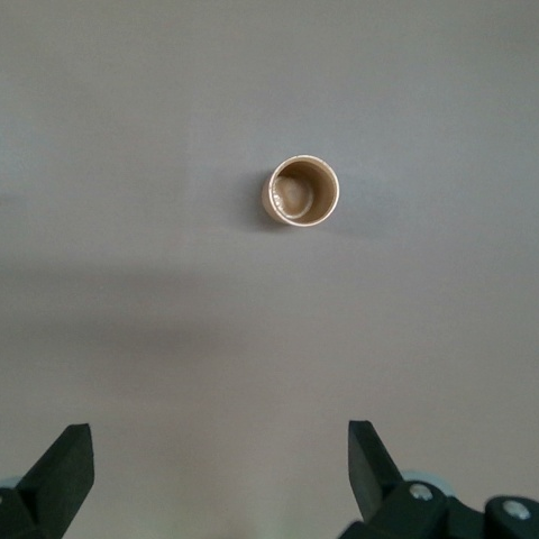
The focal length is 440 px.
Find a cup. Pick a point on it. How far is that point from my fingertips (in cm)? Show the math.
Where the fingertips would meet: at (221, 429), depth ≈ 16.4 cm
Cup: at (300, 193), depth ≈ 60.7 cm
Forward = object depth - fingertip depth = 60.7 - 16.4 = 44.3 cm
Right of the fingertips ≈ 8.1 cm
Down from the fingertips ≈ -16.8 cm
Distance = √(forward² + right² + down²) = √(44.3² + 8.1² + (-16.8)²) = 48.1 cm
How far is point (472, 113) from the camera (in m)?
0.606
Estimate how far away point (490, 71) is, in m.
0.599
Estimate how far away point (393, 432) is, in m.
0.669
